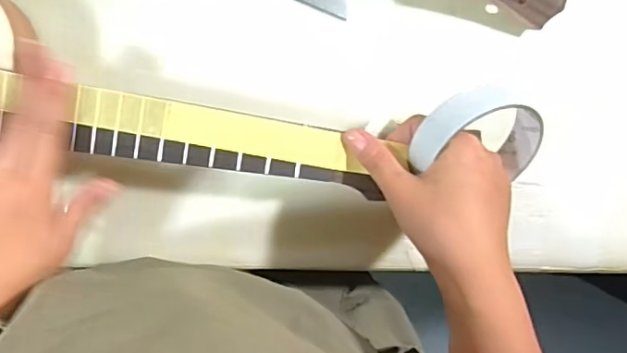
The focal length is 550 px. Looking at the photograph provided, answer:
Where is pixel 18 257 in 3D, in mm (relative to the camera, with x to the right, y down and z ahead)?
(-170, 47, 304)

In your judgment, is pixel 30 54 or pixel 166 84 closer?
pixel 30 54

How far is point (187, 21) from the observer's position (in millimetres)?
391

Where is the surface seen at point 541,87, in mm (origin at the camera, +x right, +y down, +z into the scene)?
(170, -68, 444)

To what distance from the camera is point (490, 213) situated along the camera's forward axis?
341 mm

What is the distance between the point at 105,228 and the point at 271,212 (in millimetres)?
127

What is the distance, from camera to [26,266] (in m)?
0.31

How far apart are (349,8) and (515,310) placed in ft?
0.76

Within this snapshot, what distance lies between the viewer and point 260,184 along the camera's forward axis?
1.366 feet

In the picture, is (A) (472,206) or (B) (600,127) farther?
(B) (600,127)

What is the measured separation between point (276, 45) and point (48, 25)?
0.17 m

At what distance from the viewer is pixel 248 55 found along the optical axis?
1.338ft

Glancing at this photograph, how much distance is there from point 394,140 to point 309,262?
0.416ft

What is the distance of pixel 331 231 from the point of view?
437mm

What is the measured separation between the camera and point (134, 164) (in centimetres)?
39.9

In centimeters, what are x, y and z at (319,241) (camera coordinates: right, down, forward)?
(0.3, 5.1, 43.8)

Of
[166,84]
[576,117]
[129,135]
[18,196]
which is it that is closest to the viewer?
[18,196]

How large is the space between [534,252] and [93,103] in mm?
354

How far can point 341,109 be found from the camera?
42.9 centimetres

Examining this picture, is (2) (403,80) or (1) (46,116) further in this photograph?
(2) (403,80)

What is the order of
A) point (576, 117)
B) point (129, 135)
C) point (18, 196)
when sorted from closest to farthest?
1. point (18, 196)
2. point (129, 135)
3. point (576, 117)

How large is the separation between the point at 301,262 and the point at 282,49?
166 mm

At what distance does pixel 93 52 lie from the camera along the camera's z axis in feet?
1.25
